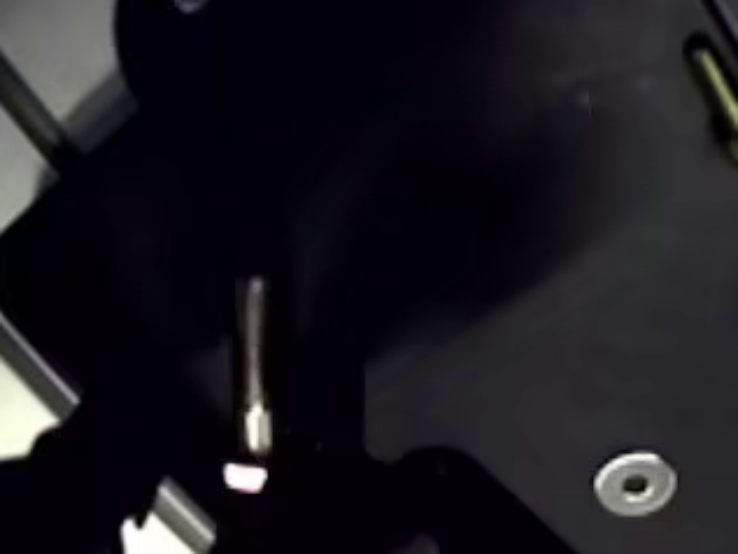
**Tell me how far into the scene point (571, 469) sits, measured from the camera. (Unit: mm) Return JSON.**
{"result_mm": 188}

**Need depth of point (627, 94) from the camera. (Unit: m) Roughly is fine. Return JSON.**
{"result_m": 0.15}

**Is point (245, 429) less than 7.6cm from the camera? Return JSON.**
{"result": false}

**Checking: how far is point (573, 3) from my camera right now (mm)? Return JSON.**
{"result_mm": 143}

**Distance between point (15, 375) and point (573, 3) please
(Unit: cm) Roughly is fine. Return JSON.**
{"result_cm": 16}

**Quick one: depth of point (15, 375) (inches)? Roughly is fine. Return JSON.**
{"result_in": 8}

